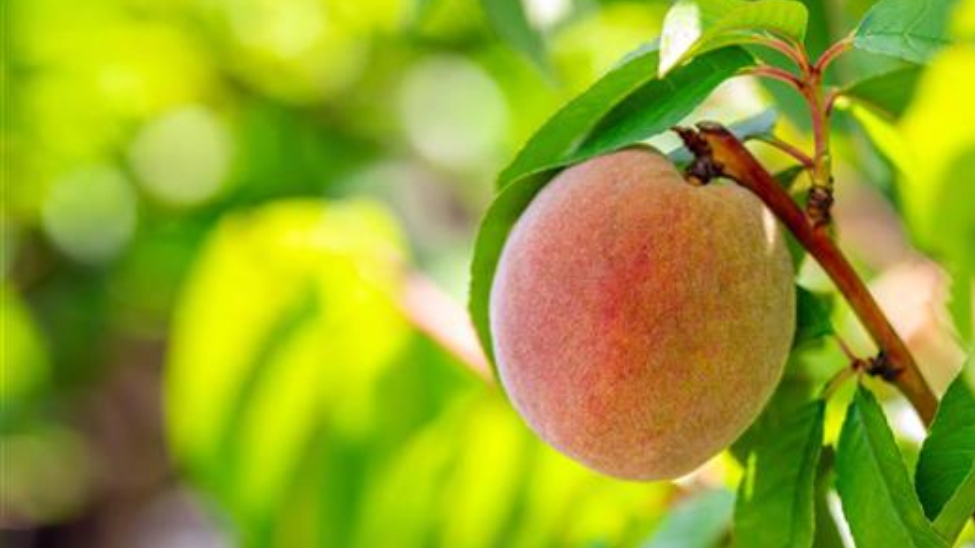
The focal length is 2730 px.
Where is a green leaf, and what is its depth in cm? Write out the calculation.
Location: (592, 137)
Endpoints: (468, 303), (731, 47)
Span in the image = sqrt((731 - 468)^2 + (303 - 47)^2) = 367 px
Physical span: about 8.3 cm
Distance = focal length * physical span / span in the image = 2730 * 8.3 / 367 = 61.7 cm
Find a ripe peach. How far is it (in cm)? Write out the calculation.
Location: (641, 314)
Endpoints: (637, 479), (649, 149)
Span in the image = sqrt((649 - 637)^2 + (479 - 149)^2) = 330 px
Physical span: about 7.3 cm
Distance = focal length * physical span / span in the image = 2730 * 7.3 / 330 = 60.4 cm
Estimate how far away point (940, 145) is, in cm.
42.1
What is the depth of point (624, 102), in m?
0.620
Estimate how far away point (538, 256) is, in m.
0.607
